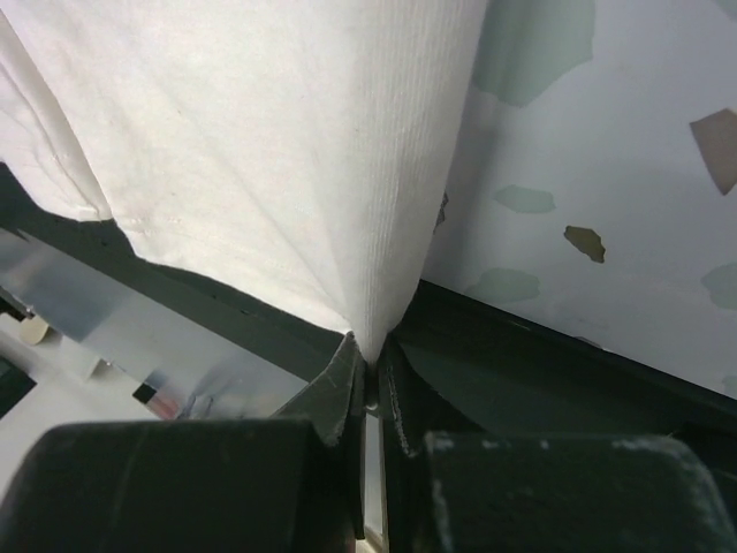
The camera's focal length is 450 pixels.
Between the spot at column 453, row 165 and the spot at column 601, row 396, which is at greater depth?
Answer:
The spot at column 601, row 396 is the farther one.
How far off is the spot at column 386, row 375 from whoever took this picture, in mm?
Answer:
Roughly 102 mm from the viewpoint.
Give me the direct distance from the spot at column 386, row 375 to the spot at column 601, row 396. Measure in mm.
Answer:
Somewhere around 62 mm.
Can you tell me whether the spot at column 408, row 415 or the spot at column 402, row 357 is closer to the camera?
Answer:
Pretty sure it's the spot at column 408, row 415.
